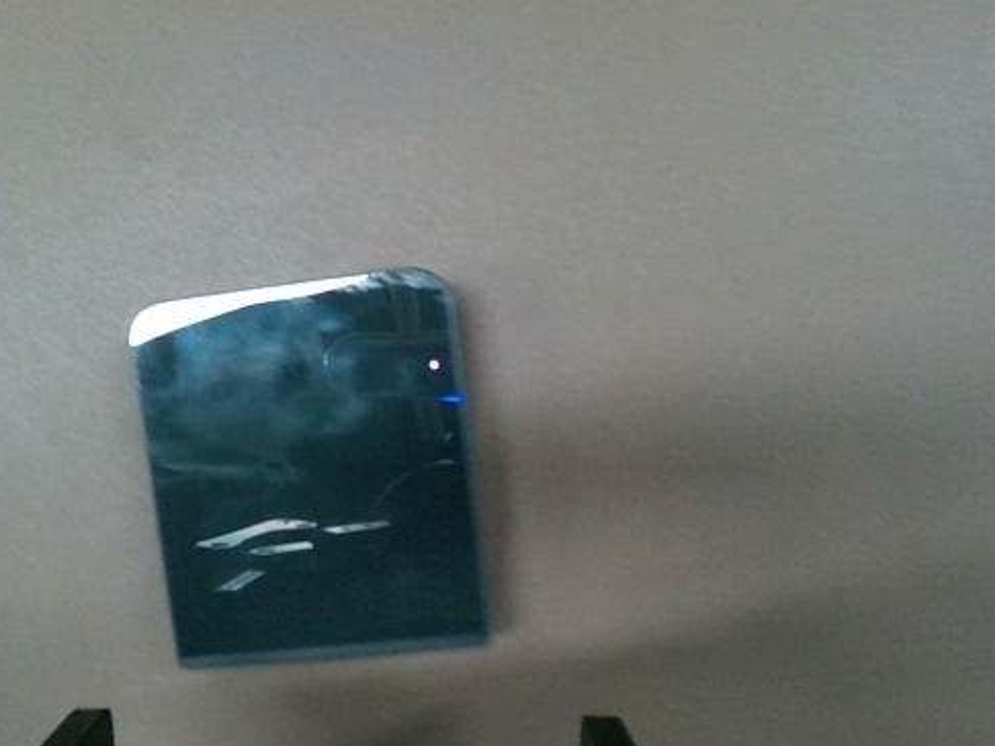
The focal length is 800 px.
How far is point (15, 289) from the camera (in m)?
0.198
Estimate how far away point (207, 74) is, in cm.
18.9
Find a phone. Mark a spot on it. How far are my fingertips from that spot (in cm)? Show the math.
Where the fingertips would meet: at (354, 734), depth ≈ 16.4 cm
Phone: at (304, 402), depth ≈ 18.5 cm
Forward = object depth − fingertip depth = 18.5 − 16.4 = 2.1 cm
Right of the fingertips ≈ -1.3 cm
Down from the fingertips ≈ -7.0 cm
Total distance = √(forward² + right² + down²) = √(2.1² + (-1.3)² + (-7.0)²) = 7.4 cm
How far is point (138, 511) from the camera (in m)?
0.200
